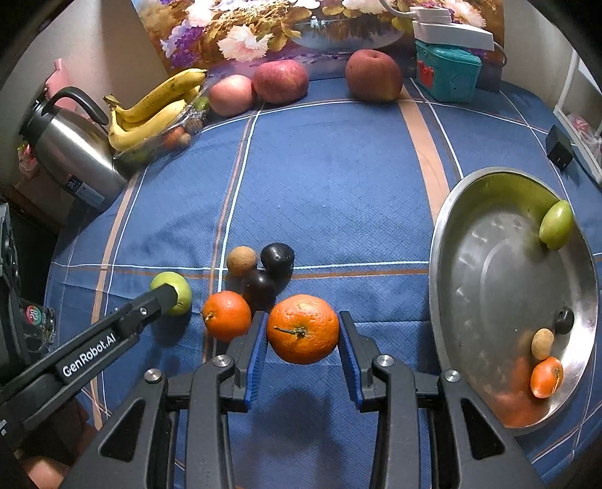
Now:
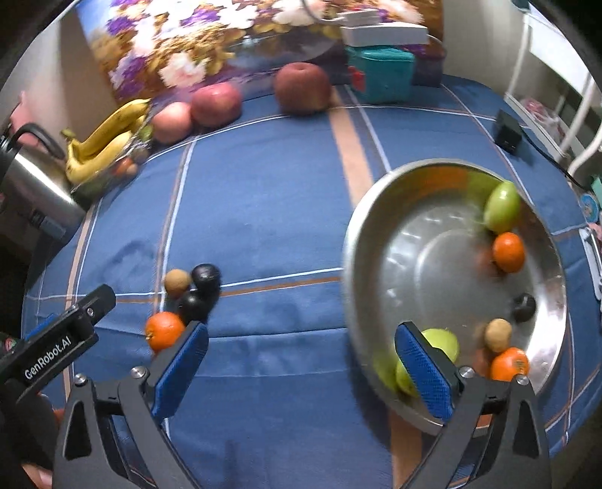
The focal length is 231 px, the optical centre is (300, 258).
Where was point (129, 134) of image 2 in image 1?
[182, 103]
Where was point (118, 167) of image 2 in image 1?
[169, 136]
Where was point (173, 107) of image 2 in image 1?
[232, 79]
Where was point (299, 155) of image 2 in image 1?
[374, 143]
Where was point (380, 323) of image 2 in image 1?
[450, 320]
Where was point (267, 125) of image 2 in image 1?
[336, 108]
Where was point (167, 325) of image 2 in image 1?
[231, 306]
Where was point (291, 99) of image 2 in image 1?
[364, 85]
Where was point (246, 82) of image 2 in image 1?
[311, 62]
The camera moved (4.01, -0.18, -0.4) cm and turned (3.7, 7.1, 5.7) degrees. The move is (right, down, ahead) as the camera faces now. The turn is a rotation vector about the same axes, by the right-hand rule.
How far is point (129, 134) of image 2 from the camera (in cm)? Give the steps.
Same point in image 1: (182, 103)
Lens distortion: too large to triangulate
Depth by eye ≈ 24.4 cm
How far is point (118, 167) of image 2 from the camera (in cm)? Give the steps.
Same point in image 1: (169, 136)
Lens distortion: too large to triangulate
Depth by eye ≈ 26.0 cm
